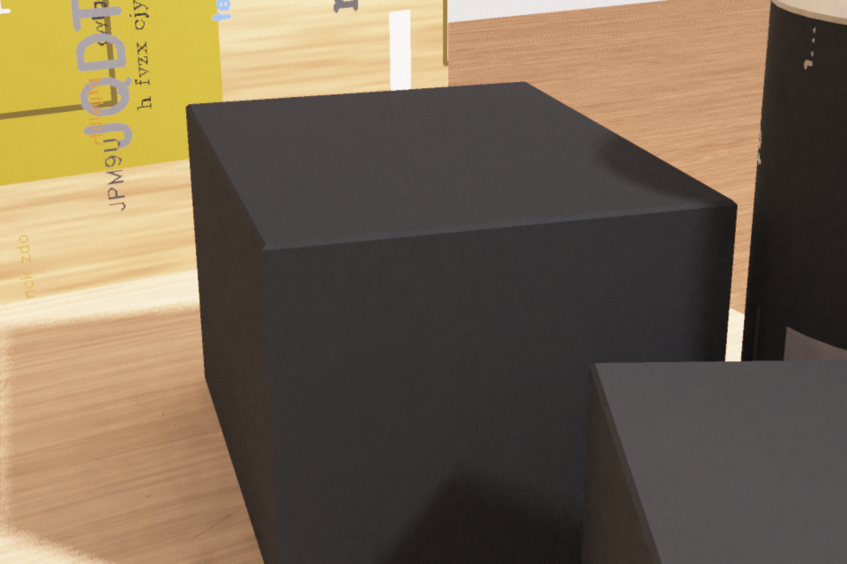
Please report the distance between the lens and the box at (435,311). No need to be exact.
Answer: Close to 229 mm.
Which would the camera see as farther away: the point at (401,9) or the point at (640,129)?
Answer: It's the point at (640,129).
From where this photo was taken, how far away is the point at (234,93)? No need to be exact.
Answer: Looks like 483 mm.
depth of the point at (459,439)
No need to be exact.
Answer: Roughly 239 mm from the viewpoint.
